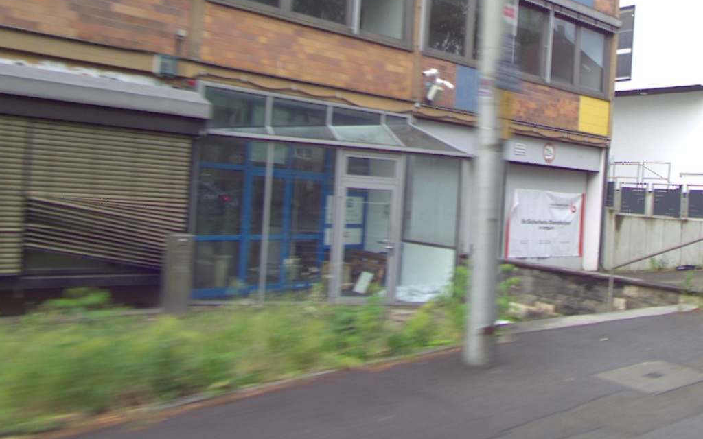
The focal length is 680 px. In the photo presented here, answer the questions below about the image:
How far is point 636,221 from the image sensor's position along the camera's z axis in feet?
59.9

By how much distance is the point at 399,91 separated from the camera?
46.3ft

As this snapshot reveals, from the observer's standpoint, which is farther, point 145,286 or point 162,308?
point 145,286

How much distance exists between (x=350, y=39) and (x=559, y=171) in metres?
7.91

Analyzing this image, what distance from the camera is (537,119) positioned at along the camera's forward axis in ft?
54.9

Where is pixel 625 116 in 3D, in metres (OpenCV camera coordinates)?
(10.53, -3.80, 25.26)

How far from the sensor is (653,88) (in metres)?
23.7

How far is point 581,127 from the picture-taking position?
17897mm

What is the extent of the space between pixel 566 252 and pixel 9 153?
14.1 meters

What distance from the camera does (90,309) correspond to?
10768 mm

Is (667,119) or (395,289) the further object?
(667,119)

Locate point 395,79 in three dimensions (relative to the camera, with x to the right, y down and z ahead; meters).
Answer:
(0.94, -2.82, 14.05)

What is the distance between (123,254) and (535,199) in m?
11.1

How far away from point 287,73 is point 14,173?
491 centimetres

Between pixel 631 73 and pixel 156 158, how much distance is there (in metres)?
19.2

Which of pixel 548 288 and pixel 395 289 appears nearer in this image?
pixel 548 288

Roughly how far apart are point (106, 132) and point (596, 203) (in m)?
13.7

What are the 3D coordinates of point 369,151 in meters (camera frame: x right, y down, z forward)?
(0.35, -1.19, 12.34)

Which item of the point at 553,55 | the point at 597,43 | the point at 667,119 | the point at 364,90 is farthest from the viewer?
the point at 667,119

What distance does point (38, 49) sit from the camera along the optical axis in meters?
10.2

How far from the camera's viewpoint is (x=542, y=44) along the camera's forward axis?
1695 cm

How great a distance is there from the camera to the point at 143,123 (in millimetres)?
10496

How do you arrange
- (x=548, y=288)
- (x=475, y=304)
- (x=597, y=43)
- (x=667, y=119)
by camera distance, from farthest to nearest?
(x=667, y=119), (x=597, y=43), (x=475, y=304), (x=548, y=288)
